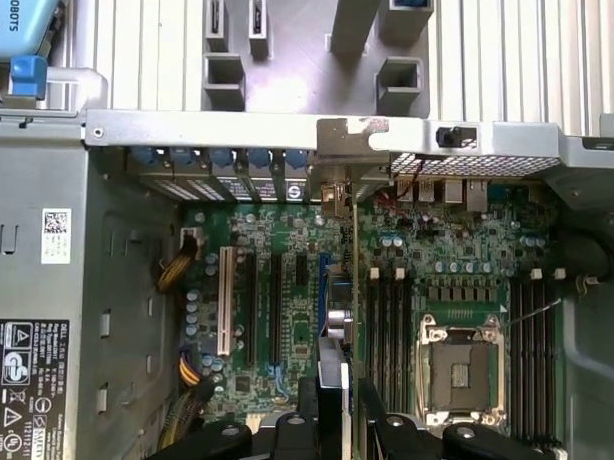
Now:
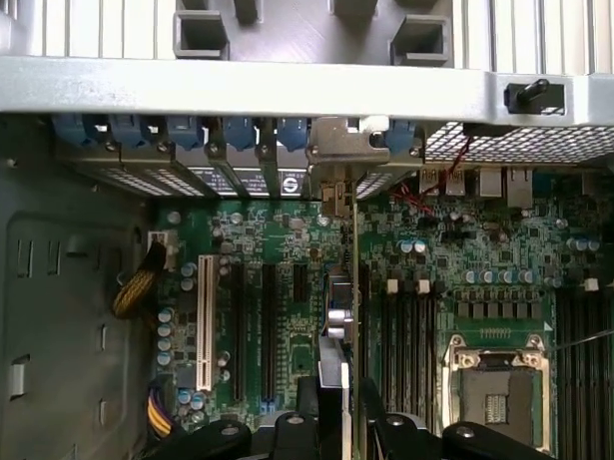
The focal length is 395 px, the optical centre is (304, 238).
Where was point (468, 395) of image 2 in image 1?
[437, 364]
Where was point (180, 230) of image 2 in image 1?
[204, 227]
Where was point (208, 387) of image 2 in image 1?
[226, 352]
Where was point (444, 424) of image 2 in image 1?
[417, 387]
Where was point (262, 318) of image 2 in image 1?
[269, 299]
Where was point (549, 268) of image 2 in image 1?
[505, 262]
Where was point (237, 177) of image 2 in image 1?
[252, 185]
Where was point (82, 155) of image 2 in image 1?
[146, 170]
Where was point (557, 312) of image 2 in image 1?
[511, 297]
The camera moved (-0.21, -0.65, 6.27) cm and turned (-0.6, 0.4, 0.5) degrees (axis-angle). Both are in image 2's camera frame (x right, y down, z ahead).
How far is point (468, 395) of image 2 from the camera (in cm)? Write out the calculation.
Same point in image 1: (437, 364)
Lens distortion: small
Without the rotation = (437, 364) rotated by (0.6, -0.4, -0.5) degrees = (435, 358)
Shift in y = 358 - 395 = -37 px
Pixels from centre = 358 - 238 = 120 px
Depth = (focal length · move down - pixels from centre · move ahead) / shift = (395 · (-0.65) - 120 · 6.27) / (-37) = (-256.75 - 752.4) / (-37) = -1009.15 / (-37) = 27.3 cm
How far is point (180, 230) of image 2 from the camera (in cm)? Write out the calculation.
Same point in image 1: (204, 227)
Lens distortion: small
Without the rotation = (204, 227) rotated by (0.6, -0.4, -0.5) degrees = (201, 224)
Shift in x = 201 - 180 = 21 px
Pixels from centre = 201 - 304 = -103 px
Depth = (focal length · move right - pixels from centre · move ahead) / shift = (395 · (-0.21) - (-103) · 6.27) / 21 = (-82.95 - (-645.81)) / 21 = 562.86 / 21 = 26.8 cm
